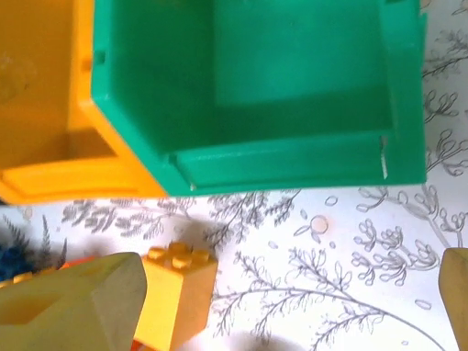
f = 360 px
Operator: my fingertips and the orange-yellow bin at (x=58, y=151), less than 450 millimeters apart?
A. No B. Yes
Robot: B.
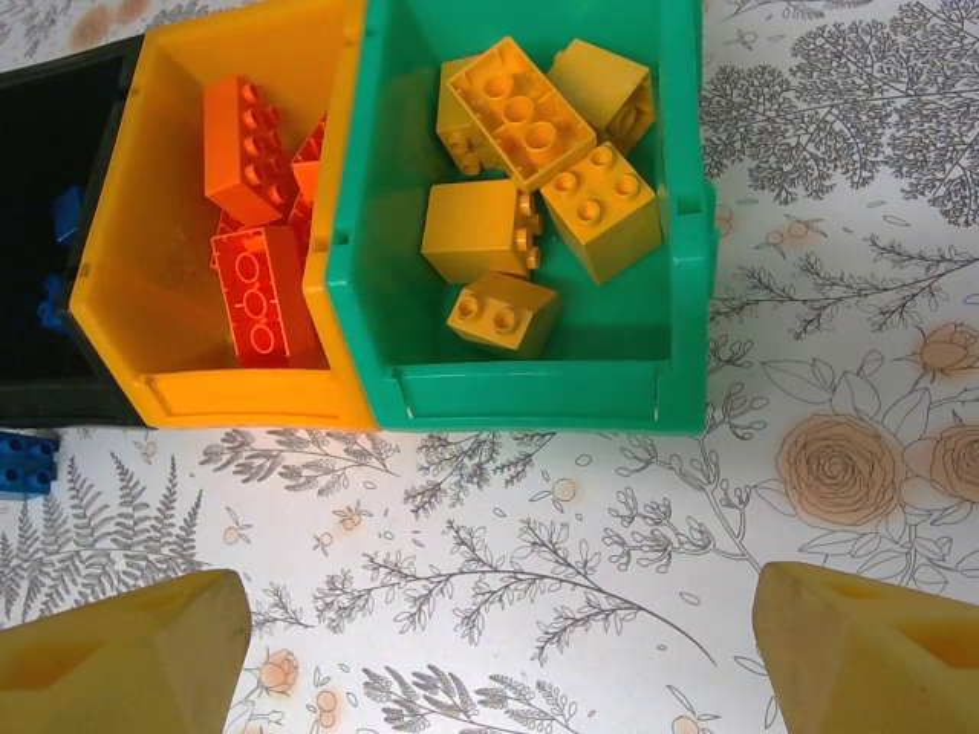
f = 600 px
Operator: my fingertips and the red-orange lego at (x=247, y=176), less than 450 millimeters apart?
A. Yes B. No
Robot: A.
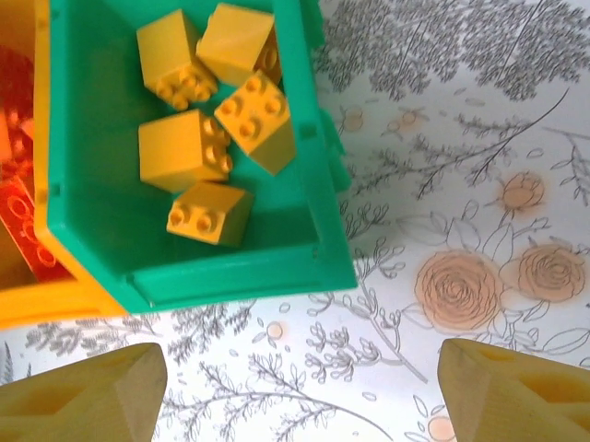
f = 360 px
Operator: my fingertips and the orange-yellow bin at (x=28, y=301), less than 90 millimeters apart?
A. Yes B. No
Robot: B.
